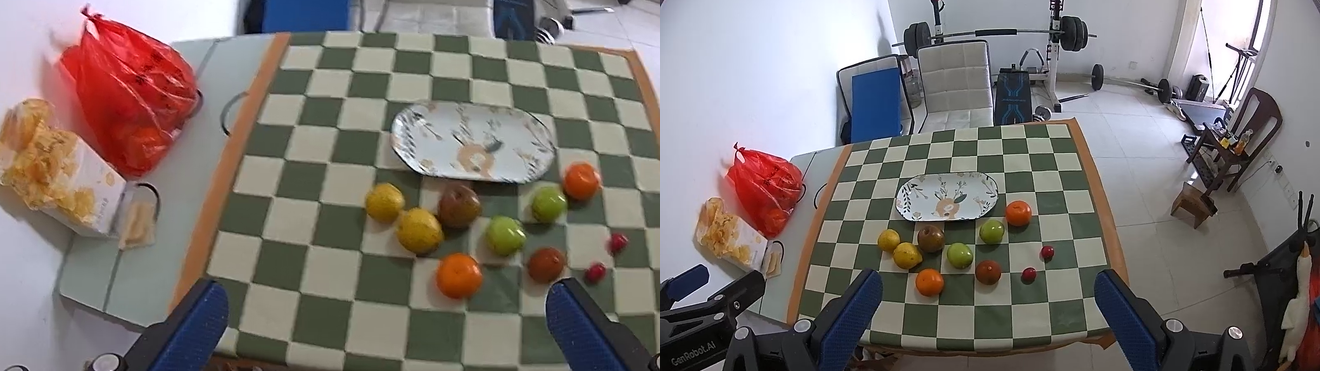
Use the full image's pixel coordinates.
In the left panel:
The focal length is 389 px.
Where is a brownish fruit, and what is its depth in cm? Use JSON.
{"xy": [458, 204], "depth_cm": 53.1}
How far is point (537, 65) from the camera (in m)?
0.755
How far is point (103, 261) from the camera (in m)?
0.551
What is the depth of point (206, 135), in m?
0.693
